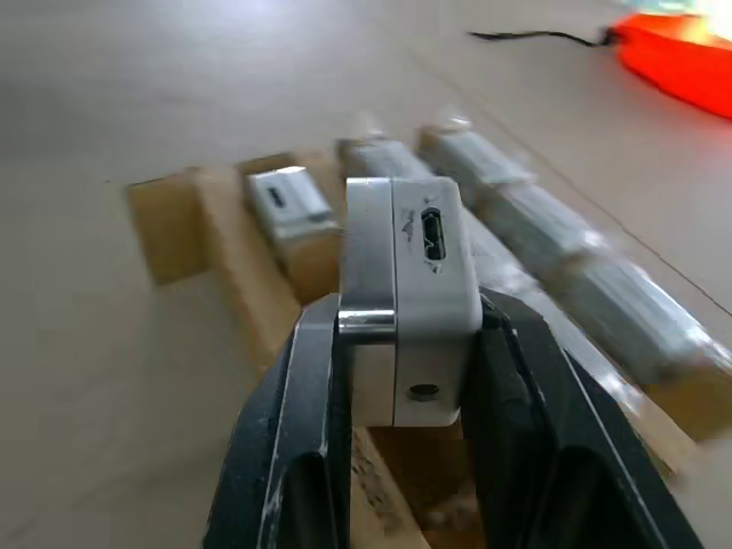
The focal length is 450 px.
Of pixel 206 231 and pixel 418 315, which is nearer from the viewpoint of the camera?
pixel 418 315

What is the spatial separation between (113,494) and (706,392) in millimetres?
176

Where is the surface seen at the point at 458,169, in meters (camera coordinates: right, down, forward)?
(0.044, -0.046, 0.202)

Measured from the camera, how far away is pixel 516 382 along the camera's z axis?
6.5 cm

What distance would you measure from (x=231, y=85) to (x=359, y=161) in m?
0.168

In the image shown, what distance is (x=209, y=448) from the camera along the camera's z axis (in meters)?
0.138

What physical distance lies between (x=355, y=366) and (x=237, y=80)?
28.3cm

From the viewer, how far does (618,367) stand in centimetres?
15.2

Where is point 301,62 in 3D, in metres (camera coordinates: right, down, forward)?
(-0.044, -0.159, 0.339)

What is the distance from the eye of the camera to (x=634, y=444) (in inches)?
2.32

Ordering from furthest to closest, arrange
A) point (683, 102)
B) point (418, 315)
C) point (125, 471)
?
point (683, 102)
point (125, 471)
point (418, 315)

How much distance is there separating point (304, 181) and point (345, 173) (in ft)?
0.097

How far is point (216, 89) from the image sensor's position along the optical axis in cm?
29.4

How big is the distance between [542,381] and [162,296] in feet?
0.500

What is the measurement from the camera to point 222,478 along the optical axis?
5.7cm

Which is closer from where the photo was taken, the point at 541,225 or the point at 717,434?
the point at 717,434

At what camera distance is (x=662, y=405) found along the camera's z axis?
14.1 centimetres

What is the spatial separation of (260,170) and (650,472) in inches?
6.14

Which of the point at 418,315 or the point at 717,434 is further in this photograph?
the point at 717,434

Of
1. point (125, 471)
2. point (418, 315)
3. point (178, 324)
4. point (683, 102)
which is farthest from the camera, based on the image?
point (683, 102)

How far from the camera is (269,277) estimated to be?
0.489 feet

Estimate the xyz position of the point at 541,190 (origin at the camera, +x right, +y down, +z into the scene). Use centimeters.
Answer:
(7.5, -3.4, 18.6)

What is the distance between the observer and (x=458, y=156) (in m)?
0.202
